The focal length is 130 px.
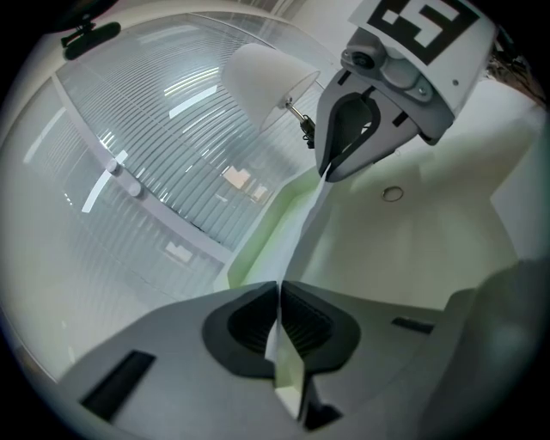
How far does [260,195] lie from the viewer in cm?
35.5

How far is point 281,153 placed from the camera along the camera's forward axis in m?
0.395

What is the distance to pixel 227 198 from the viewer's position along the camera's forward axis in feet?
1.022

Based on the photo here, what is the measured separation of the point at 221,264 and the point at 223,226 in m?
0.093

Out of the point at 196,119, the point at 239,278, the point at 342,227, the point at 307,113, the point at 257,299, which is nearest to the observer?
the point at 257,299

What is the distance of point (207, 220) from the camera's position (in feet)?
0.940

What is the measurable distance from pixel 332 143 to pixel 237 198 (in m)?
0.262

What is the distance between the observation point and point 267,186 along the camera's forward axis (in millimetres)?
367

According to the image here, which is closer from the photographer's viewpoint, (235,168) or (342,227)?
(342,227)

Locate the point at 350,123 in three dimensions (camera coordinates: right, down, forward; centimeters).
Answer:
(8.1, -10.6, 11.3)

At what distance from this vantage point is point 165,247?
0.233 meters

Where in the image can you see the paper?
(301, 240)

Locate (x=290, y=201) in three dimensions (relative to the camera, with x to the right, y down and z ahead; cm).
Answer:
(3.2, -4.2, 31.3)

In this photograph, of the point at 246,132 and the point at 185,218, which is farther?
the point at 246,132

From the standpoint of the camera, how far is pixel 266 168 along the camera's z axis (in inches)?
14.51

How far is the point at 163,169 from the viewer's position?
237 millimetres

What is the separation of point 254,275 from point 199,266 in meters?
0.140

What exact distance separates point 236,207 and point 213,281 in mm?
193
